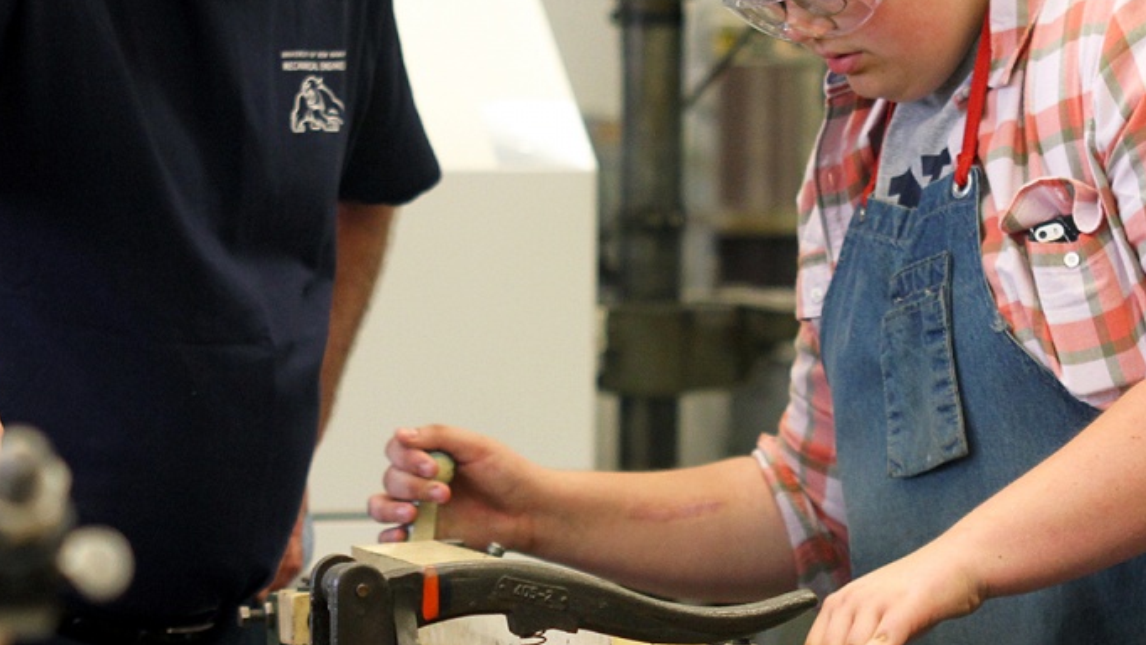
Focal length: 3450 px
distance camera to the spot at (93, 12): 2.85 meters
spatial distance the metal clamp lever at (578, 603) to the navy blue t-shirt at (140, 172): 0.72 meters
depth at the metal clamp lever at (578, 603): 2.35 meters
the spot at (189, 34) distance from the spot at (877, 407): 0.67 meters
